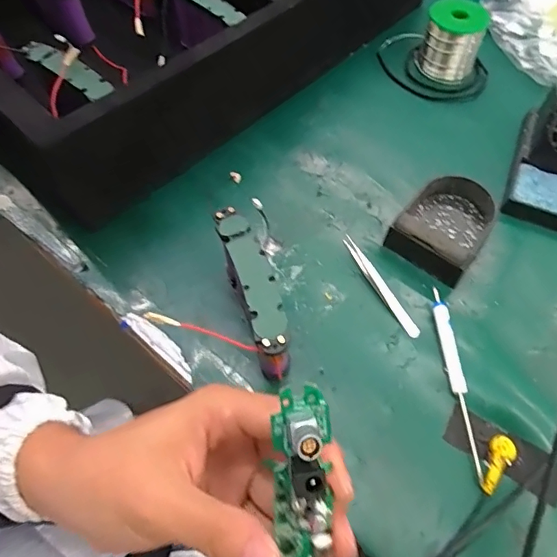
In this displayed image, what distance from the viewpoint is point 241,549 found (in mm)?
193

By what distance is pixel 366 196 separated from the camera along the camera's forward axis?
0.461 m

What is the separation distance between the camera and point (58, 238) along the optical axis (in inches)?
17.38

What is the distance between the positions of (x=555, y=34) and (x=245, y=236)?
499 mm

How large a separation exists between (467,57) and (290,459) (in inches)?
20.36

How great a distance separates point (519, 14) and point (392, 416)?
54.1cm

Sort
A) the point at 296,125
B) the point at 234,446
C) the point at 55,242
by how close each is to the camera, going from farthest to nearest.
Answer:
the point at 296,125 > the point at 55,242 > the point at 234,446

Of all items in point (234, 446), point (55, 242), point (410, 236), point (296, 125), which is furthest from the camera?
point (296, 125)

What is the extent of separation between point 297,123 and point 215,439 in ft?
1.228

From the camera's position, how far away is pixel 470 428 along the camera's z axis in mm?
353

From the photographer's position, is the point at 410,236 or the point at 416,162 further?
the point at 416,162

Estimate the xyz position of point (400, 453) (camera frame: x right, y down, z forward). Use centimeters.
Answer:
(9.1, 12.4, 35.4)

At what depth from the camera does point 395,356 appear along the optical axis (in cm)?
38.2

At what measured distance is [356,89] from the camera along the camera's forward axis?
0.532m

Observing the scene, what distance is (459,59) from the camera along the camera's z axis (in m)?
0.521

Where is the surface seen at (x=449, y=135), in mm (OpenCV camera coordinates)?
(194, -163, 499)

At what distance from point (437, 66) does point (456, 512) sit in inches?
18.57

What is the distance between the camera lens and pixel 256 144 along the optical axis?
18.99 inches

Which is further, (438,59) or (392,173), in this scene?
(438,59)

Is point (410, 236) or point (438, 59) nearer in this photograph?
point (410, 236)

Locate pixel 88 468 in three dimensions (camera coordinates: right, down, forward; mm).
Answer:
(-82, 82, 223)

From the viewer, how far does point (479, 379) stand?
36.7 cm

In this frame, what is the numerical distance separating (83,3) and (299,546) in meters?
0.547
